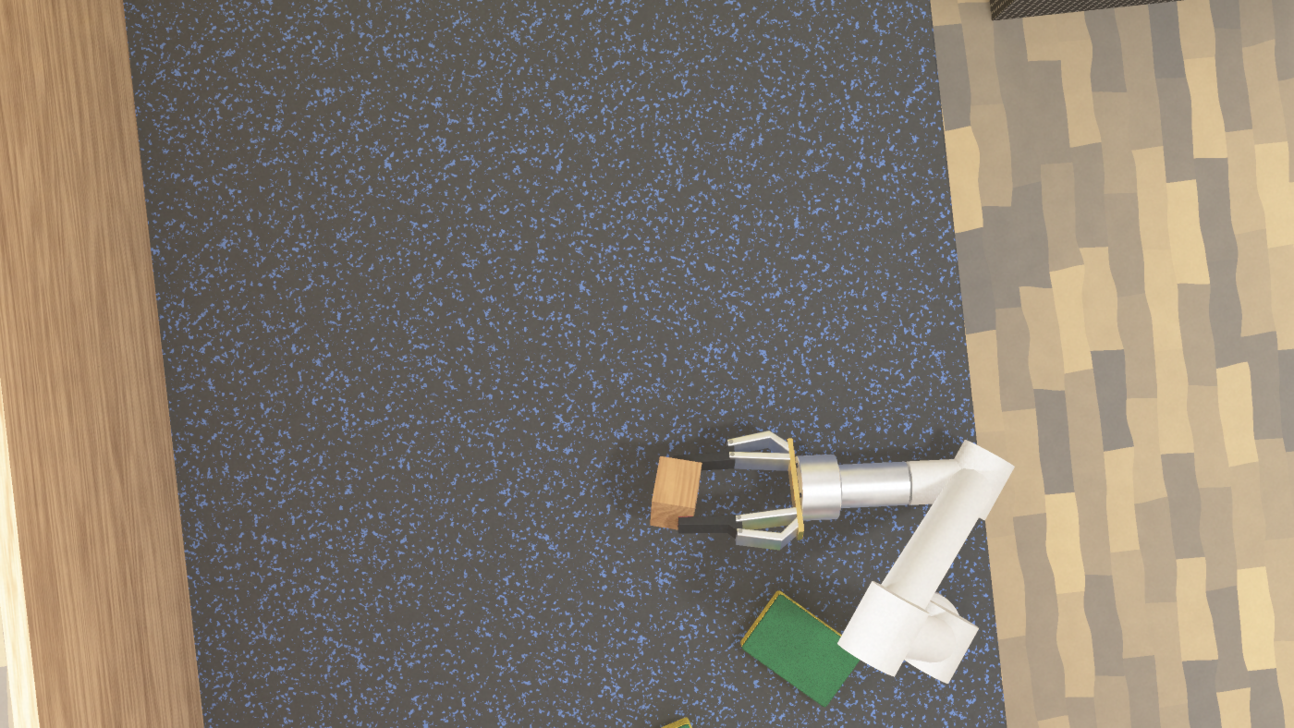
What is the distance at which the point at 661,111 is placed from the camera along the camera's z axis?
187.9cm

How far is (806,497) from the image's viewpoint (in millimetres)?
1775

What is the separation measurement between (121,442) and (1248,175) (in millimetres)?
1623

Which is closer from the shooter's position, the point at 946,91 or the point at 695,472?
the point at 695,472

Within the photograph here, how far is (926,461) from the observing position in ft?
5.943

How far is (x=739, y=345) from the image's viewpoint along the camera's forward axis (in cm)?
188.2

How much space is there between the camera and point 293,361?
1879 mm

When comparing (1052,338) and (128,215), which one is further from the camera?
(1052,338)

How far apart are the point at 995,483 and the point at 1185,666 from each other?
88.2 centimetres

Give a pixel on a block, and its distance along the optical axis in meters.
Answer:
[675,491], 1.770 meters

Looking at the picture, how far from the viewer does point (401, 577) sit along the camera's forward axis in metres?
1.883

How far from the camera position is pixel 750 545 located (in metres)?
1.782

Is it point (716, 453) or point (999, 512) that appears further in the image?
point (999, 512)

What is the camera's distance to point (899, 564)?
1.630 m

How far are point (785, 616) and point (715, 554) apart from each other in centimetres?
10.0

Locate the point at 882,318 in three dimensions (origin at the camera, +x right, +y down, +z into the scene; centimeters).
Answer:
(25.3, -4.9, 188.3)

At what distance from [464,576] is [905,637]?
0.545 metres

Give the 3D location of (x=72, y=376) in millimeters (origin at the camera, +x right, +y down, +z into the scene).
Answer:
(-515, 11, 1572)
